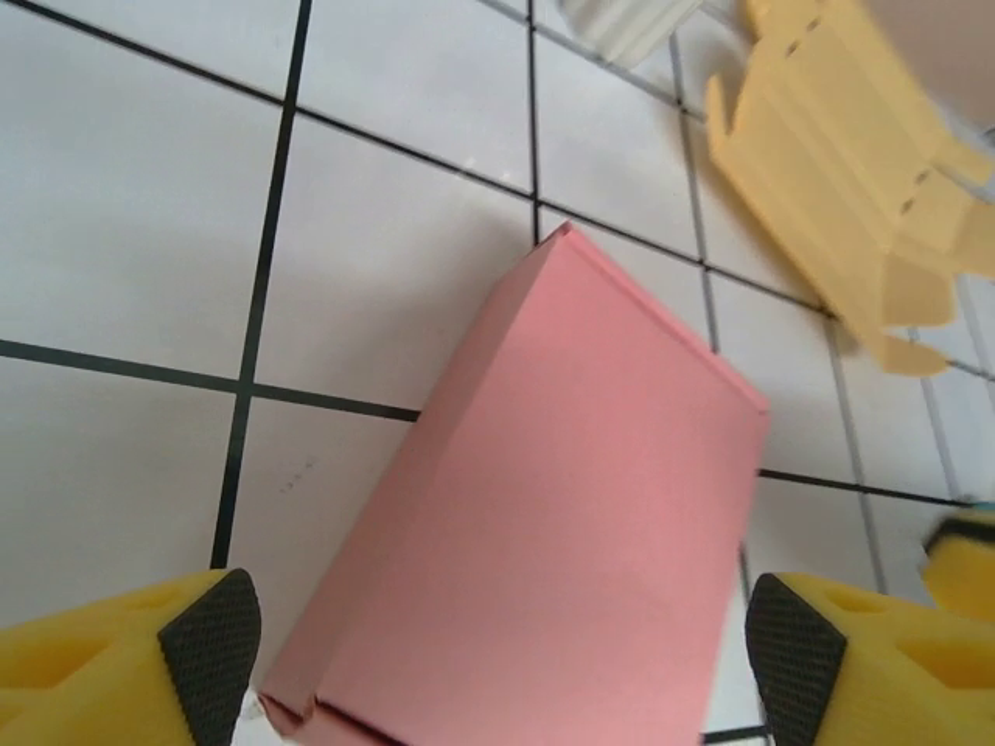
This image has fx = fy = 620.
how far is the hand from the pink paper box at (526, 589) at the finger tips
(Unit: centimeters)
Roughly 6.0 centimeters.
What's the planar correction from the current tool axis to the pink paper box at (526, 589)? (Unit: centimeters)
Right 0.6 centimeters; down 4.1 centimeters.
